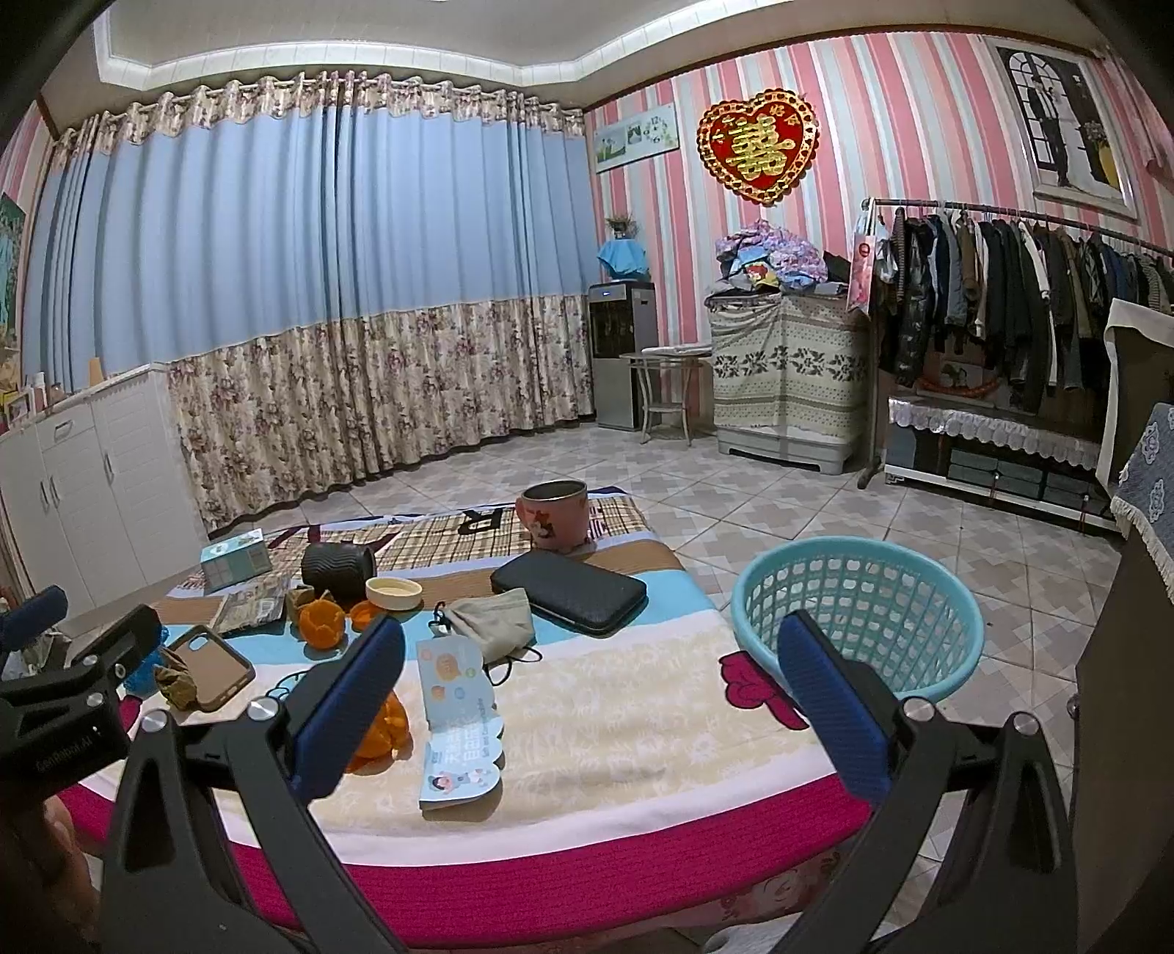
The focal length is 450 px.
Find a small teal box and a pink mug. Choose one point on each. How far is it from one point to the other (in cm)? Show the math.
Small teal box: at (230, 561), depth ≈ 47.1 cm
Pink mug: at (552, 508), depth ≈ 50.5 cm
Offset in the image plane ≈ 46.0 cm
Depth offset = 50.5 - 47.1 = 3.4 cm
Straight-line distance = √(offset in the image plane² + depth offset²) = √(46.0² + 3.4²) = 46.1 cm
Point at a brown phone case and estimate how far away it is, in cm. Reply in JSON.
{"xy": [226, 674], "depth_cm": 30.6}
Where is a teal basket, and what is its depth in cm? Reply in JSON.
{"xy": [890, 607], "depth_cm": 41.6}
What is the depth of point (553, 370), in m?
3.146
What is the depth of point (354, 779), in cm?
22.5
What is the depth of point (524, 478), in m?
2.311
